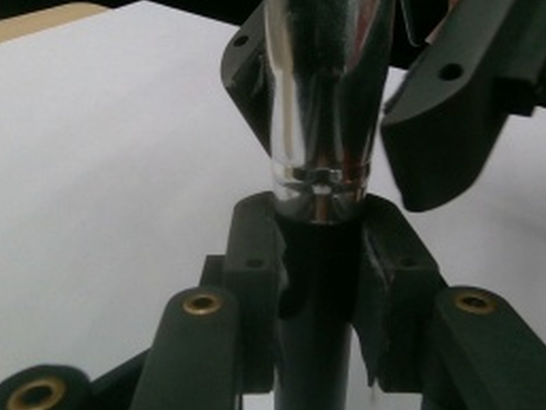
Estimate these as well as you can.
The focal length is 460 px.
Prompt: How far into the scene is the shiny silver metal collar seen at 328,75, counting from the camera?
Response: 7.2 centimeters

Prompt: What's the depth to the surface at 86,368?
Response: 17.4 centimeters

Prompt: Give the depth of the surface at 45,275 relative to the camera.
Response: 20.7 centimeters

